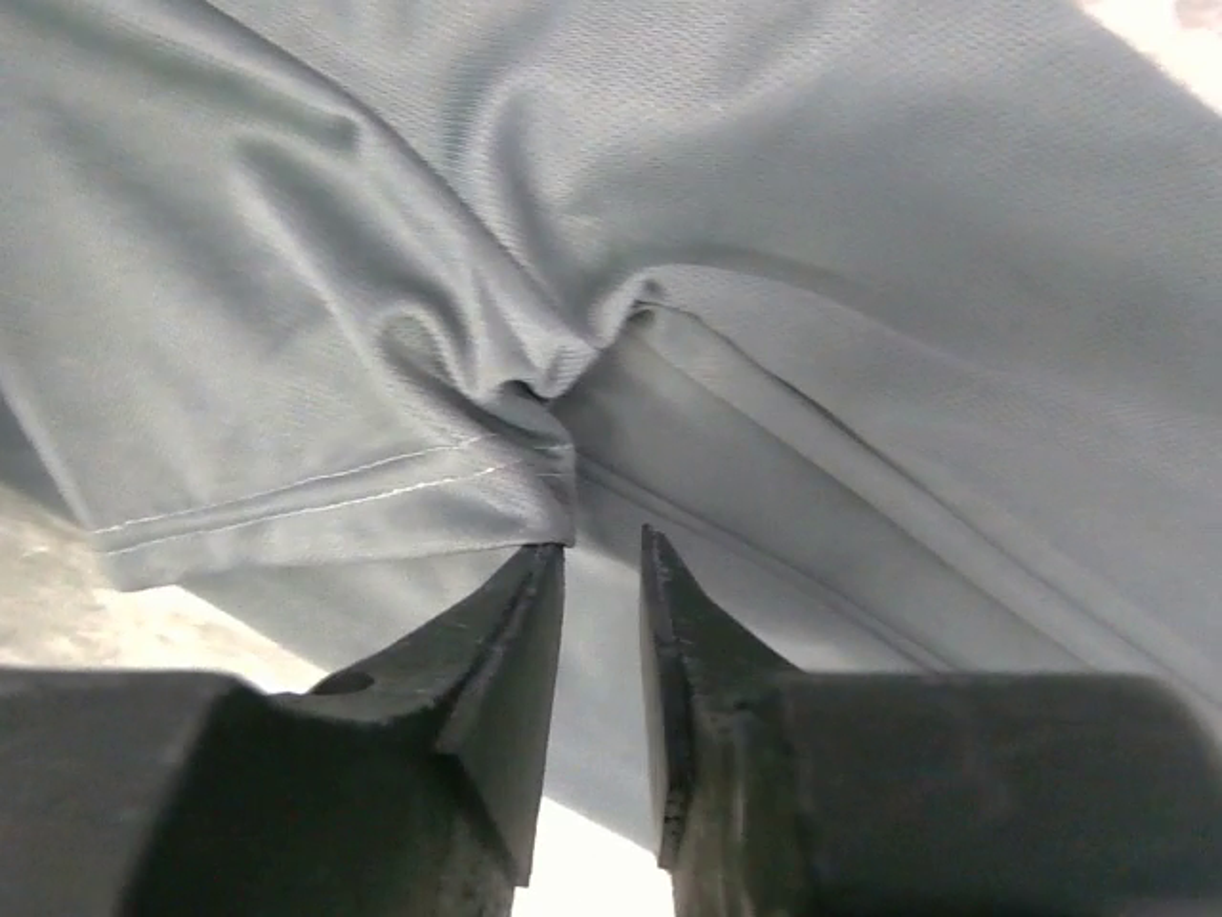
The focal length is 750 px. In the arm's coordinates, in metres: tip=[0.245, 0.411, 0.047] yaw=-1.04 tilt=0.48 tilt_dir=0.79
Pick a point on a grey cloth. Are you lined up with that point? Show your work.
Grey cloth: at (392, 291)
Spot straight below the gripper: (620, 487)
Gap right in the picture ≈ -0.047 m
Gap up in the picture ≈ 0.045 m
Picture right, in the arm's axes = (cos(yaw), sin(yaw)) = (cos(-1.04), sin(-1.04)) = (0.506, -0.862)
Picture up, in the arm's axes = (-sin(yaw), cos(yaw)) = (0.862, 0.506)
Move = gap right × picture right + gap up × picture up = -0.047 × (0.506, -0.862) + 0.045 × (0.862, 0.506) = (0.015, 0.063) m
Goal = tip + move = (0.245, 0.411) + (0.015, 0.063) = (0.260, 0.474) m
Length of the move = √(0.015² + 0.063²) = 0.065 m
Lined up (within 0.02 m)? 0.065 ≥ 0.02, so no
